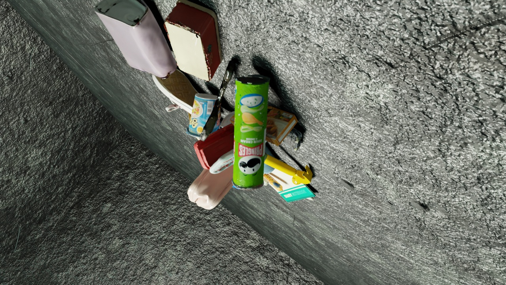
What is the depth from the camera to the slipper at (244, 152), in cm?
116.9
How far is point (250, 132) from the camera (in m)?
0.72
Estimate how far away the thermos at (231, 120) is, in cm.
105.4
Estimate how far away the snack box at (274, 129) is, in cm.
83.1
